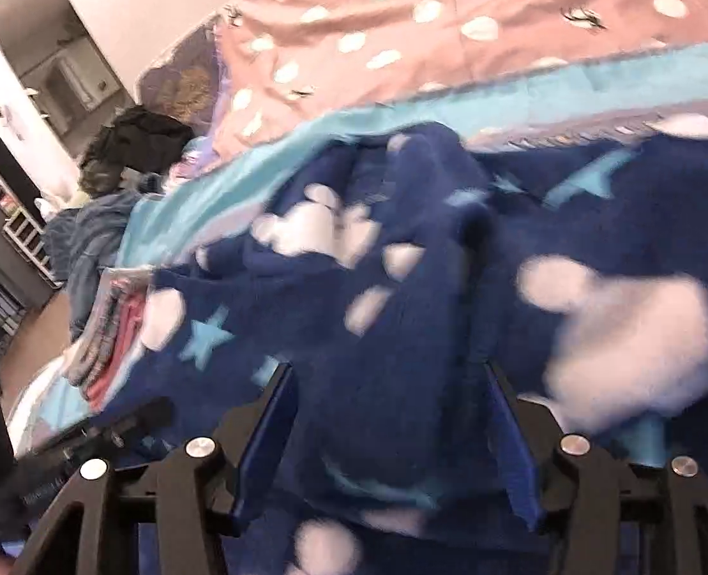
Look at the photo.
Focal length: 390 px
(1) Compared with the spot at pixel <169, 103>, is the spot at pixel <451, 108> closer to the camera? Answer in JSON.
Solution: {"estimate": true}
(2) Depth reading at the spot at pixel <233, 434>? Use centimetres. Answer in JSON.
Solution: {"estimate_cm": 8.7}
(3) From this vantage point, how far off is the spot at pixel <547, 101>? Use centimetres. Answer in JSON.
Solution: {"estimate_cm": 46.0}
(4) Work out how far the spot at pixel <571, 66> is from the camera's viewpoint. Use centimetres. Answer in JSON.
Solution: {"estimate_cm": 46.5}
(5) Which is the more distant of the spot at pixel <533, 45> and the spot at pixel <442, 454>? Answer in JSON.
Solution: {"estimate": "spot at pixel <533, 45>"}
